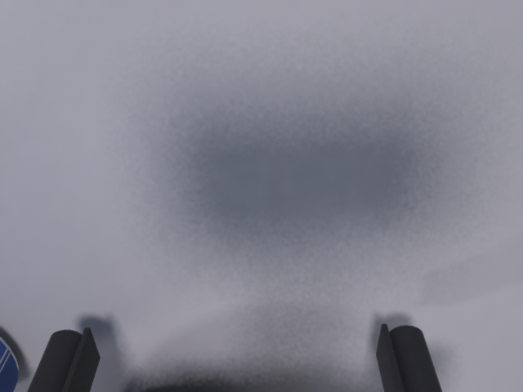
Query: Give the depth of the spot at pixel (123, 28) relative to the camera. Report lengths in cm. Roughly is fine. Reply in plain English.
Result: From the lens, the spot at pixel (123, 28) is about 11 cm away.
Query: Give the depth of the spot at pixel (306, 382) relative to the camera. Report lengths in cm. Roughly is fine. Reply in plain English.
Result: From the lens, the spot at pixel (306, 382) is about 18 cm away.
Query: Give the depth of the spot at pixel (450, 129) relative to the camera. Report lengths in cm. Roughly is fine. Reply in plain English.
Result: From the lens, the spot at pixel (450, 129) is about 12 cm away.
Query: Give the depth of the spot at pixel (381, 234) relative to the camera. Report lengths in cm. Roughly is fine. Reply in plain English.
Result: From the lens, the spot at pixel (381, 234) is about 14 cm away.
